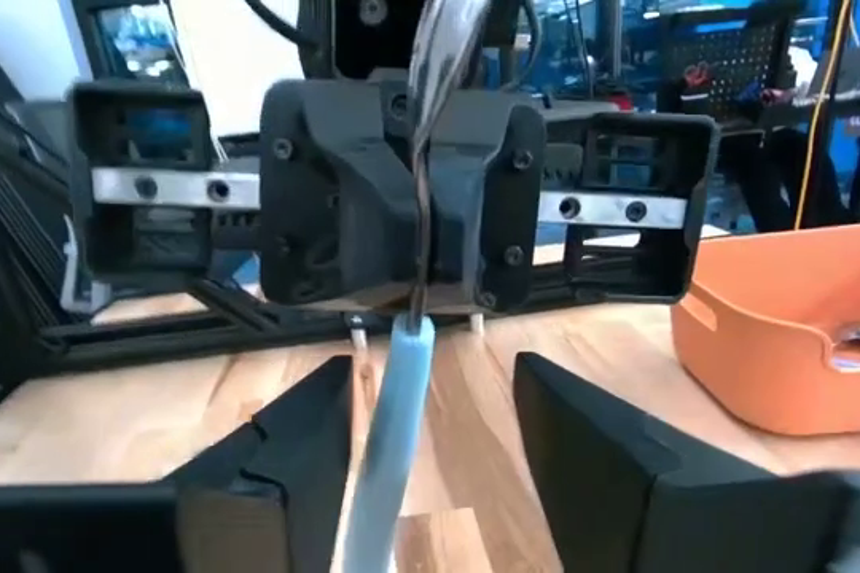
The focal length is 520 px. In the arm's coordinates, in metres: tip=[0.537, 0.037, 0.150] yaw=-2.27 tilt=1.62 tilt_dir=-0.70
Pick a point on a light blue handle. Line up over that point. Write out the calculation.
Light blue handle: pixel (394, 417)
Spot straight below the gripper: (438, 375)
Offset right in the picture ~ -0.009 m
Offset up in the picture ~ -0.016 m
Picture right, in the arm's axes = (cos(yaw), sin(yaw)) = (cos(-2.27), sin(-2.27)) = (-0.644, -0.765)
Picture up, in the arm's axes = (-sin(yaw), cos(yaw)) = (0.765, -0.644)
Move = offset right * picture right + offset up * picture up = -0.009 * (-0.644, -0.765) + (-0.016) * (0.765, -0.644) = (-0.006, 0.017) m
Target = tip + move = (0.537, 0.037) + (-0.006, 0.017) = (0.531, 0.054) m
Distance to move = sqrt((-0.006)**2 + 0.017**2) = 0.018 m
Lined up before the move (within 0.02 m)? 0.018 < 0.02, so yes
